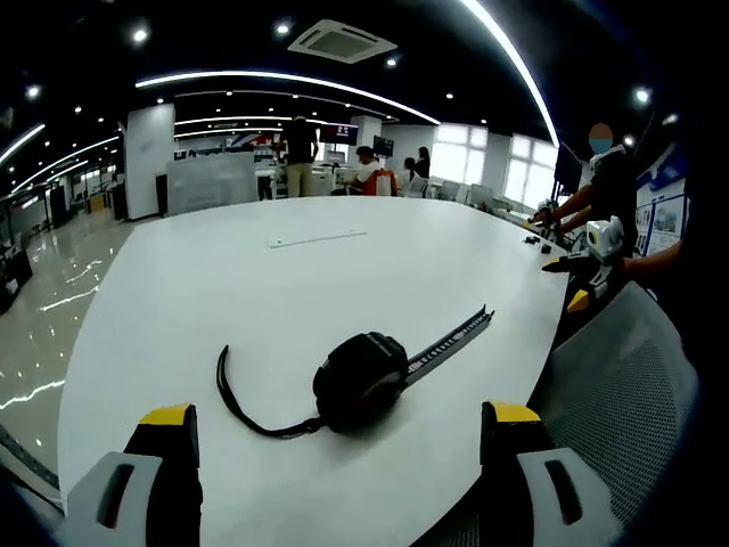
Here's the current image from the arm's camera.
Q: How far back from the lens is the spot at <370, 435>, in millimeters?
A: The camera is 194 mm from the spot at <370, 435>.
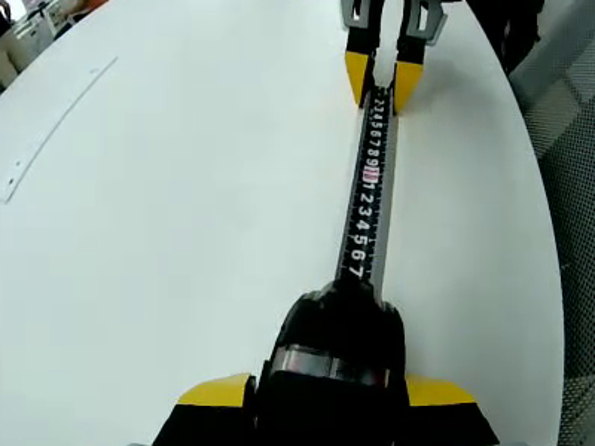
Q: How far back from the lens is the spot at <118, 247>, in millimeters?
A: The camera is 224 mm from the spot at <118, 247>.
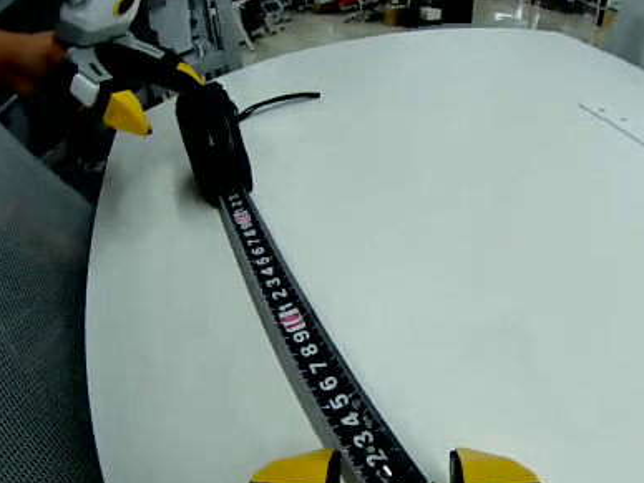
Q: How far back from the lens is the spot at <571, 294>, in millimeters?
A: The camera is 167 mm from the spot at <571, 294>.
